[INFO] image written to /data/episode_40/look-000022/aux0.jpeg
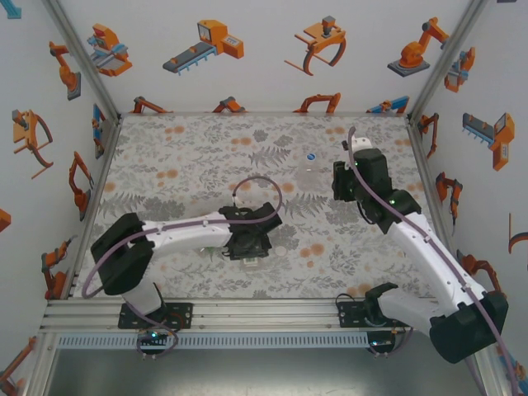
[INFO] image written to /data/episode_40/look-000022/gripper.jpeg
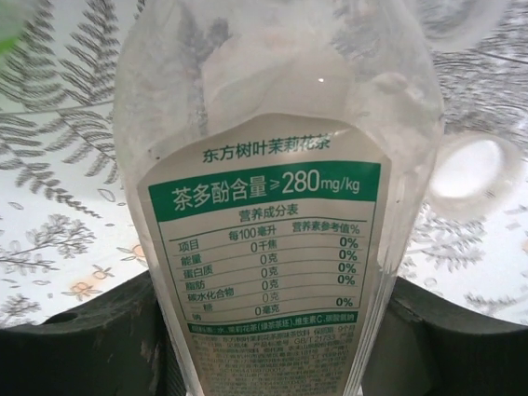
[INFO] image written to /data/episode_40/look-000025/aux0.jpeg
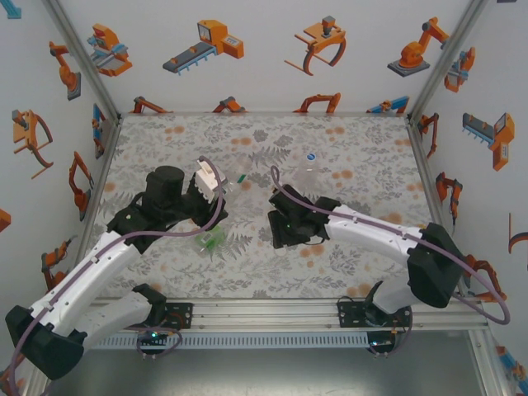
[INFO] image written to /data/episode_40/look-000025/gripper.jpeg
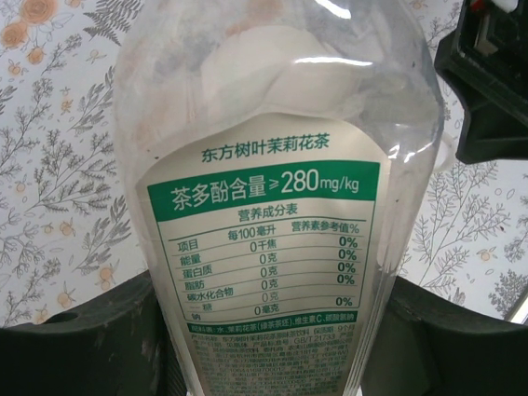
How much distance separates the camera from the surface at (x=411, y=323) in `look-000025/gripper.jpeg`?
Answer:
7.9 centimetres
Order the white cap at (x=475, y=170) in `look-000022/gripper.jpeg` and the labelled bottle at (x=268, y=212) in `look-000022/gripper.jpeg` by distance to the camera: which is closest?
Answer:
the labelled bottle
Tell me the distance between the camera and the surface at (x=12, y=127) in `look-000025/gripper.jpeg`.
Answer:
38.8 centimetres
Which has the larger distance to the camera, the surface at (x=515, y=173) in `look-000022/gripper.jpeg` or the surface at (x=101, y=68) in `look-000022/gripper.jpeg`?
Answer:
the surface at (x=515, y=173) in `look-000022/gripper.jpeg`
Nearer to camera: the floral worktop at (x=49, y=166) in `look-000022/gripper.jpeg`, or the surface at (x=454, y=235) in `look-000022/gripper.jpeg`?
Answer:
the floral worktop at (x=49, y=166) in `look-000022/gripper.jpeg`
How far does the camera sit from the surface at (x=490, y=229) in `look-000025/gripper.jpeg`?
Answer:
33.4 centimetres
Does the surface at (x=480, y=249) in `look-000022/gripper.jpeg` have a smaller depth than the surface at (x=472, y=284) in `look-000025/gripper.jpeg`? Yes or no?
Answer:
yes
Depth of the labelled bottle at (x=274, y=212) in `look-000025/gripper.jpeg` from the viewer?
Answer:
7.9 centimetres
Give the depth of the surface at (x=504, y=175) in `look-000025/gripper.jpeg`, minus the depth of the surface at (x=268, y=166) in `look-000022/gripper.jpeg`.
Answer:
27.0 centimetres
